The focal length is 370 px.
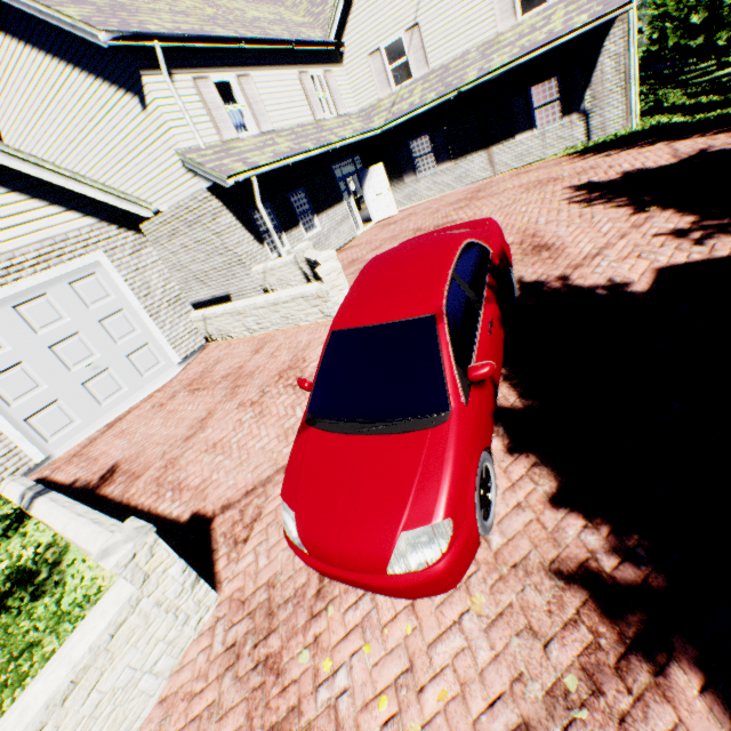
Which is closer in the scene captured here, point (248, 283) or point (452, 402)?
point (452, 402)

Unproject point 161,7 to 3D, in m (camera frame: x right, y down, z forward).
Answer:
(-6.32, -11.10, 11.33)

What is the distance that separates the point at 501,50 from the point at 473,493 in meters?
15.9

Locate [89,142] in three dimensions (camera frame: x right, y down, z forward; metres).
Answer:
(-8.46, -6.85, 11.21)

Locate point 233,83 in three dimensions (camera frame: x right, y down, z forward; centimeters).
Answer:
(-405, -864, 1121)

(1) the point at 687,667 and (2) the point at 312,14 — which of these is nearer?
(1) the point at 687,667

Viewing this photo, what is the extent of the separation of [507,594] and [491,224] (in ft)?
14.5

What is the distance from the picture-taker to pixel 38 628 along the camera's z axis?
4.64 metres

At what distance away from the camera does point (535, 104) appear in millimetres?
16734

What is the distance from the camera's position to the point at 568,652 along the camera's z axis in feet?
8.22

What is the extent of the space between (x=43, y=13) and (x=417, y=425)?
43.1 ft

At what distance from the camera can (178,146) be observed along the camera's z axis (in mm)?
9773

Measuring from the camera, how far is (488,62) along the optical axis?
12.9 meters

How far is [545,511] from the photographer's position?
3201mm

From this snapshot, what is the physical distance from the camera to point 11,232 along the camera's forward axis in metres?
6.93

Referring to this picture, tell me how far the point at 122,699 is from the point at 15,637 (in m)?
2.72

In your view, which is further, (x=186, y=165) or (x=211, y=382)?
(x=186, y=165)

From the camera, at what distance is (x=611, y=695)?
2285 mm

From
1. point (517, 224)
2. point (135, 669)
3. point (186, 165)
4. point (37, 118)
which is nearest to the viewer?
point (135, 669)

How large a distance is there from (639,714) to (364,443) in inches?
94.8

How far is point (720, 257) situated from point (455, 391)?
413cm

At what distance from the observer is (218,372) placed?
322 inches

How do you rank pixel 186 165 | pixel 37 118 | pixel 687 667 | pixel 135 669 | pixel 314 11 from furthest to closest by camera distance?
pixel 314 11 > pixel 37 118 > pixel 186 165 > pixel 135 669 > pixel 687 667
